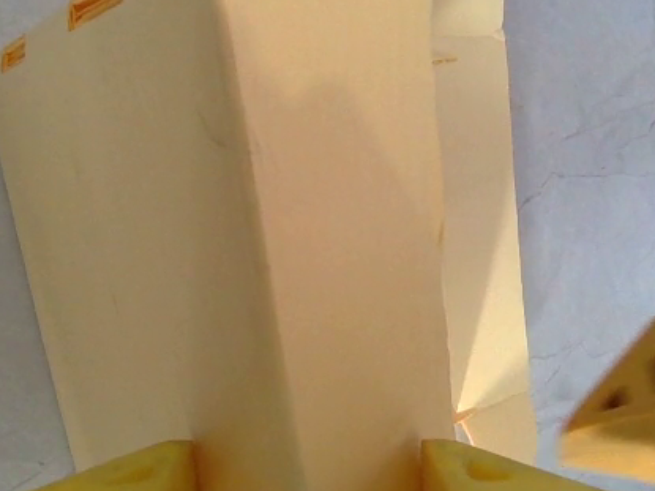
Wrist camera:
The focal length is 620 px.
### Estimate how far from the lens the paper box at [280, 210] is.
~6.9 cm

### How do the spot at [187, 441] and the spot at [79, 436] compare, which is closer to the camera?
the spot at [187, 441]

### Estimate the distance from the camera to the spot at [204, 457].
~8.9 cm

